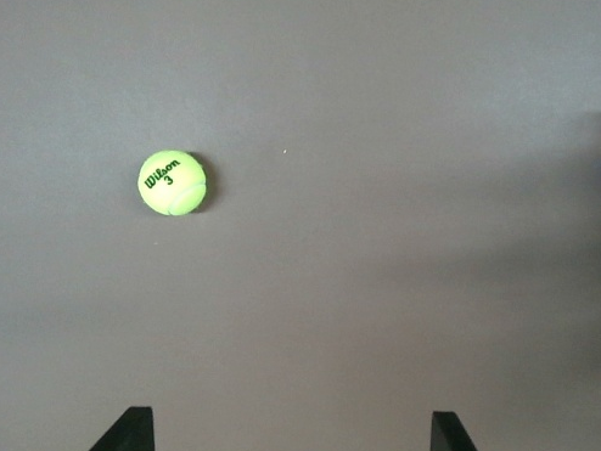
What gripper opening do I need for the tennis ball at pixel (170, 180)? -> Close to 65 millimeters.
